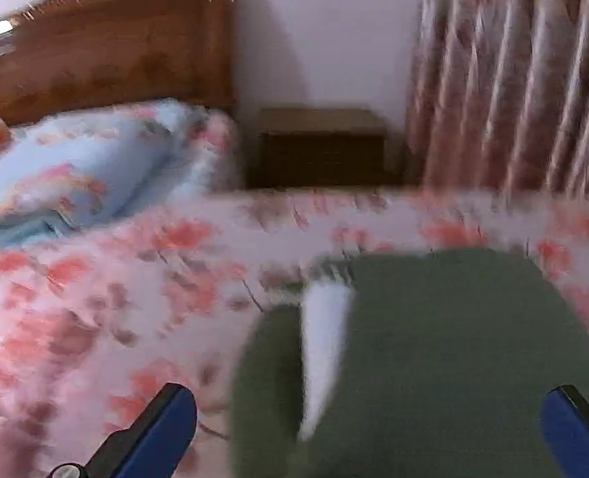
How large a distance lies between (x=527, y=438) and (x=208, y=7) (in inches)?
66.69

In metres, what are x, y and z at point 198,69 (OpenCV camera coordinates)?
(-0.403, -0.672, 1.535)

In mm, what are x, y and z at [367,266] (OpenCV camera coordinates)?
(49, 18, 277)

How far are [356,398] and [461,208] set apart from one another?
0.363m

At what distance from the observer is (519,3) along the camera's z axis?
0.794 meters

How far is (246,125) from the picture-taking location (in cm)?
173.9

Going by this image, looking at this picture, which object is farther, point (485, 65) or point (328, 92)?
point (328, 92)

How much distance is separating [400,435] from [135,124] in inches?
43.20

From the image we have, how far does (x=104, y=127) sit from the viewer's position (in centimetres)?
101.7

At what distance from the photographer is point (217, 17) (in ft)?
4.761

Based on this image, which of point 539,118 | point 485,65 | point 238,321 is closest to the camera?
point 238,321

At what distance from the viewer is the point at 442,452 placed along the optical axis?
6.12 inches

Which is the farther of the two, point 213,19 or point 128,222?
point 213,19

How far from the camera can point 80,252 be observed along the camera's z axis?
401 millimetres

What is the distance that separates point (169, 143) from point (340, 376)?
3.695 feet

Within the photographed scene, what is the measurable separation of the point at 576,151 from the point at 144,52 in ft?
5.044

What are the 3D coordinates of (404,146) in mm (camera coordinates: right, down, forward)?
(449, -388, 1656)

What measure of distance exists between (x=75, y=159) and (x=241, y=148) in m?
0.769

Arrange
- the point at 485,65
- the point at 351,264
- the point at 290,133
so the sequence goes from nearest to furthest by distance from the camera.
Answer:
the point at 351,264
the point at 485,65
the point at 290,133

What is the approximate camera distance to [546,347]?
0.200 meters

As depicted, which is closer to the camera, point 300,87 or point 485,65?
point 485,65

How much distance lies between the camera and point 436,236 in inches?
16.77

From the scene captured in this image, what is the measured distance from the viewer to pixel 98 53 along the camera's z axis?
4.789 feet
